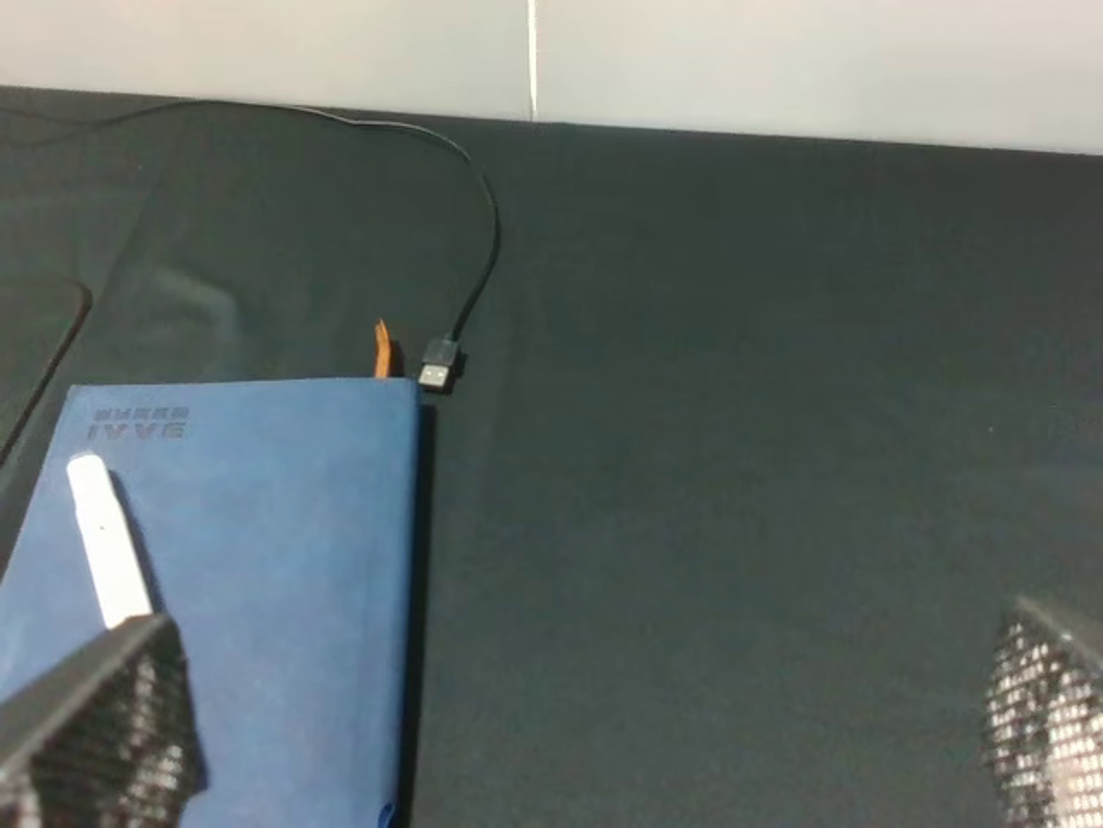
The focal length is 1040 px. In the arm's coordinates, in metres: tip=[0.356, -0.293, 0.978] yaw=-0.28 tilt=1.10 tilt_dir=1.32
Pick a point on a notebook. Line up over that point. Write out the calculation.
Notebook: at (276, 568)
Where the gripper would land: below the picture
Gap right in the picture ≈ -0.113 m
Gap up in the picture ≈ 0.154 m
Picture right, in the arm's axes = (cos(yaw), sin(yaw)) = (cos(-0.28), sin(-0.28)) = (0.961, -0.276)
Picture up, in the arm's axes = (-sin(yaw), cos(yaw)) = (0.276, 0.961)
Move = gap right · picture right + gap up · picture up = -0.113 · (0.961, -0.276) + 0.154 · (0.276, 0.961) = (-0.066, 0.179) m
New position = tip + move = (0.356, -0.293) + (-0.066, 0.179) = (0.290, -0.114) m
Distance to move = √((-0.066)² + 0.179²) = 0.191 m
Lined up to begin with (within 0.02 m)? 0.191 ≥ 0.02, so no
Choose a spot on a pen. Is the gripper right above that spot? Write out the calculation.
Pen: at (107, 533)
Where the gripper would land: below the picture
Gap right in the picture ≈ -0.179 m
Gap up in the picture ≈ 0.169 m
Picture right, in the arm's axes = (cos(yaw), sin(yaw)) = (cos(-0.28), sin(-0.28)) = (0.961, -0.276)
Picture up, in the arm's axes = (-sin(yaw), cos(yaw)) = (0.276, 0.961)
Move = gap right · picture right + gap up · picture up = -0.179 · (0.961, -0.276) + 0.169 · (0.276, 0.961) = (-0.125, 0.212) m
New position = tip + move = (0.356, -0.293) + (-0.125, 0.212) = (0.231, -0.081) m
Distance to move = √((-0.125)² + 0.212²) = 0.246 m
Lined up (within 0.02 m)? 0.246 ≥ 0.02, so no
